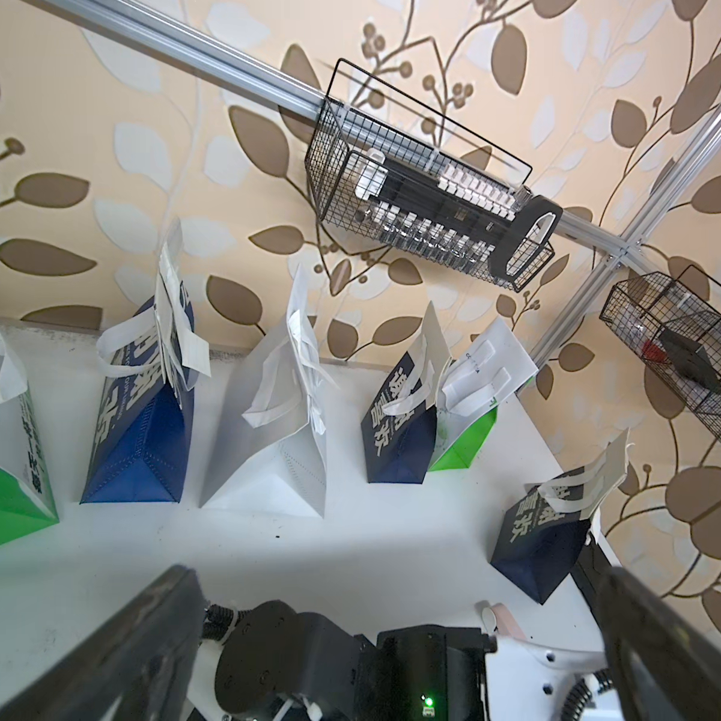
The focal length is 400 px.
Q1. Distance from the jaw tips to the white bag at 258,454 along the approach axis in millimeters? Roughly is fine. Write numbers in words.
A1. three hundred twenty-seven millimetres

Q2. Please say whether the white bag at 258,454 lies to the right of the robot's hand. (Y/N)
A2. N

